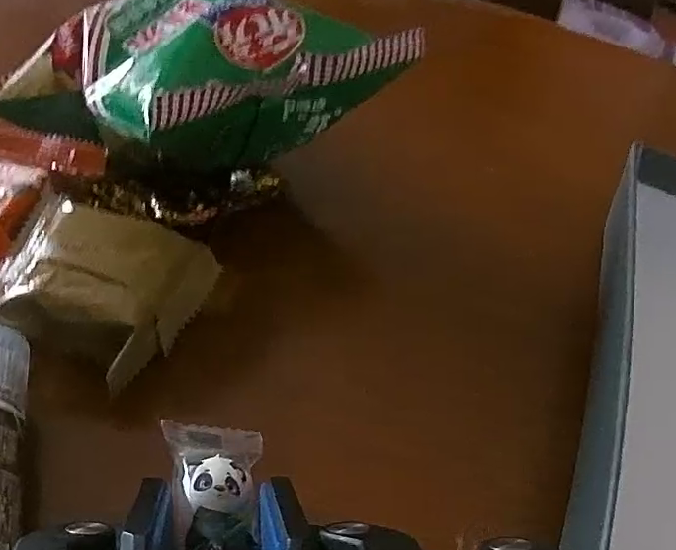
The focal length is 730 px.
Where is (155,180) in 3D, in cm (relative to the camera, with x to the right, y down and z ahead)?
(-6.4, -3.4, 25.4)

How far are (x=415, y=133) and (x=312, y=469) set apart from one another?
18.0cm

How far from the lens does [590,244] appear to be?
281mm

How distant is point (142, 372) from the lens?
206 millimetres

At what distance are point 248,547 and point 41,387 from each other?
0.092 meters

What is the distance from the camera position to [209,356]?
215 millimetres

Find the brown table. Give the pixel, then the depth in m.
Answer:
(401, 333), 0.231 m

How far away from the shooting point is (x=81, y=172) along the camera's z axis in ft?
0.815

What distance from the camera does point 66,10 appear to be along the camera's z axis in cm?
39.5

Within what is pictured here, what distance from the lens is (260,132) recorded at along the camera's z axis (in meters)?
0.236

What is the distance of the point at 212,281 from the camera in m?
0.233

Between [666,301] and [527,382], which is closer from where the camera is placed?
[527,382]

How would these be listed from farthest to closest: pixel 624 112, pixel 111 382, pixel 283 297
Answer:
pixel 624 112 > pixel 283 297 > pixel 111 382

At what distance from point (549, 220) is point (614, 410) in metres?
0.134

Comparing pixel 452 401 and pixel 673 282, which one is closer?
pixel 452 401

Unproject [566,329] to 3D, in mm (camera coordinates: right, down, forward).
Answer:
(79, 18, 243)

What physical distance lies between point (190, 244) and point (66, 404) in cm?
6.3

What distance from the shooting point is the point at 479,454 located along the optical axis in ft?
0.658

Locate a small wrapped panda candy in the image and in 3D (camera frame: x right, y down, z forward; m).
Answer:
(215, 482), at (-0.024, 0.042, 0.144)
